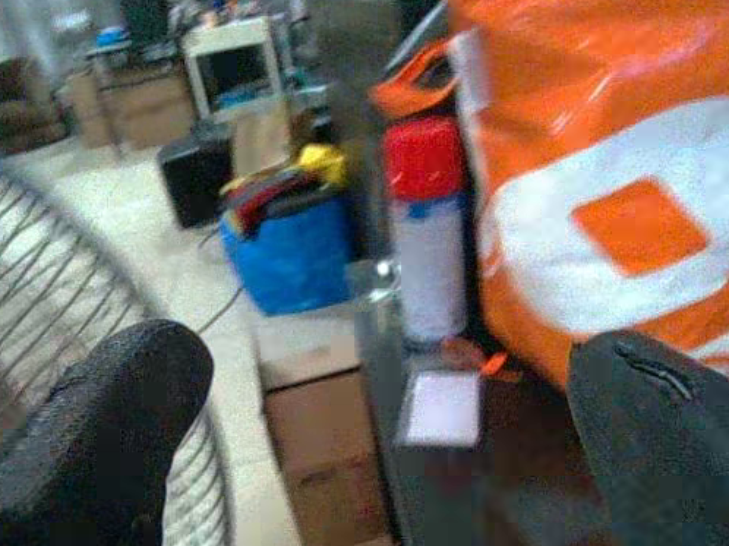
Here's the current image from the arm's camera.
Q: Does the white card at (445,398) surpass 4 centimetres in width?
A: yes
